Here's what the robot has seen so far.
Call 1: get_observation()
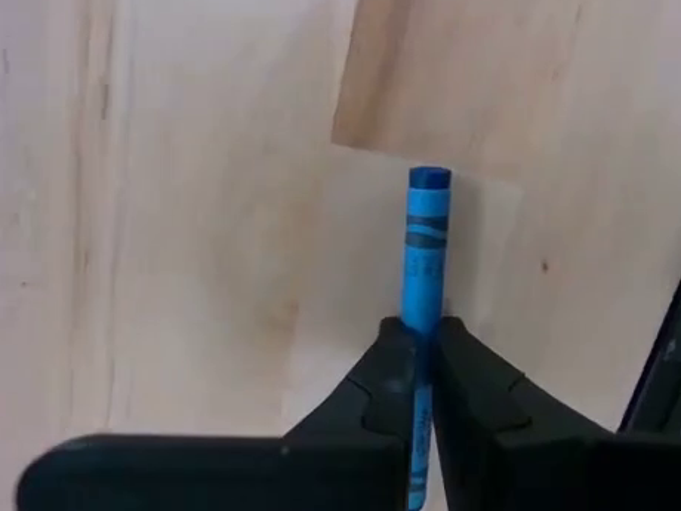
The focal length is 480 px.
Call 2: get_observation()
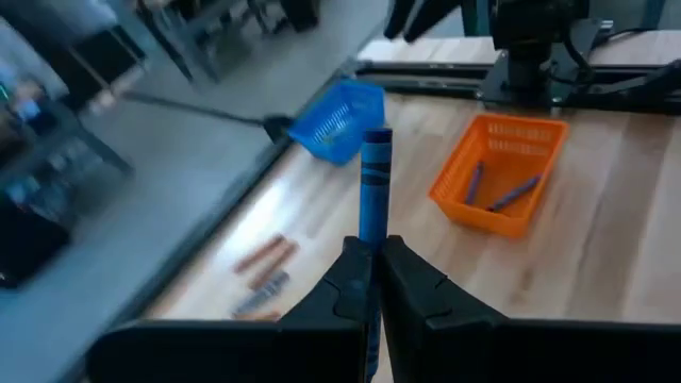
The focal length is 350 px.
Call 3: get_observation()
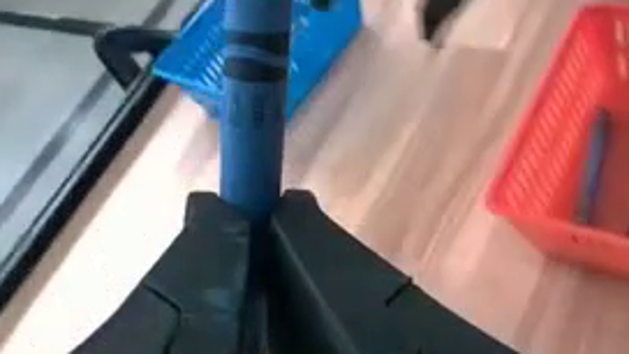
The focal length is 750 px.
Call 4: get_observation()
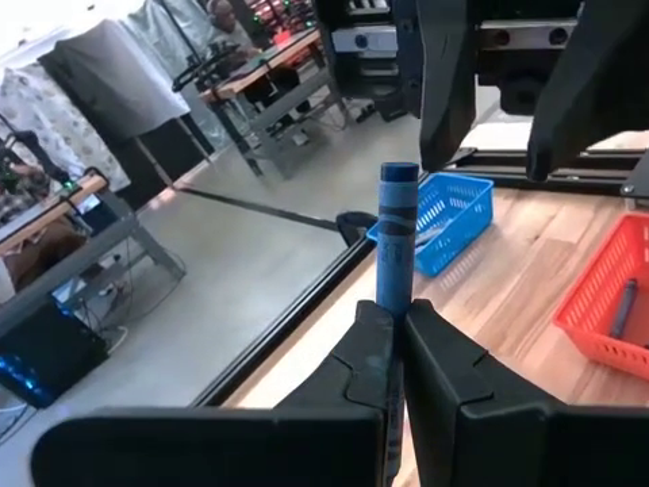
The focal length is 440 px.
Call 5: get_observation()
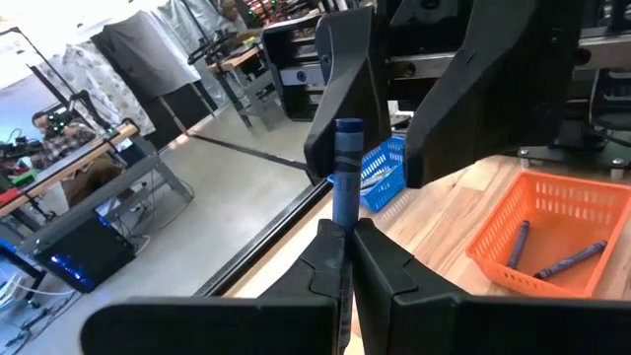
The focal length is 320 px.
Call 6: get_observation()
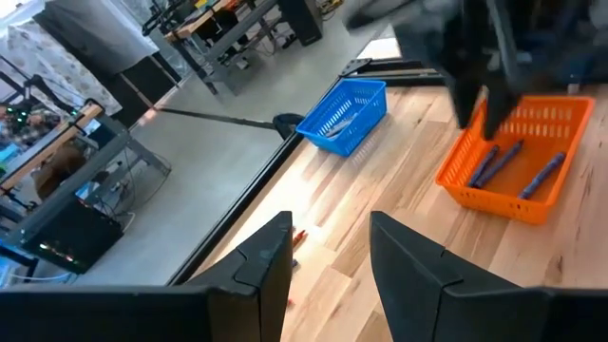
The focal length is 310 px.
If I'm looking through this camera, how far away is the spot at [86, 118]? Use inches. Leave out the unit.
103.8
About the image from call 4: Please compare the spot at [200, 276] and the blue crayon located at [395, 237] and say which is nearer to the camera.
blue crayon located at [395, 237]
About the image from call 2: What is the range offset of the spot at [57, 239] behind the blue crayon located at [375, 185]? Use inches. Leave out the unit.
94.7
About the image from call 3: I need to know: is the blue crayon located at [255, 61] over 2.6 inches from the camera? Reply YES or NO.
YES
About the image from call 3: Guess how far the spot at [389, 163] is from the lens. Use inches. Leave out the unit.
20.4
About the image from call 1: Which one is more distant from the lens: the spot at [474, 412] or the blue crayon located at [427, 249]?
blue crayon located at [427, 249]
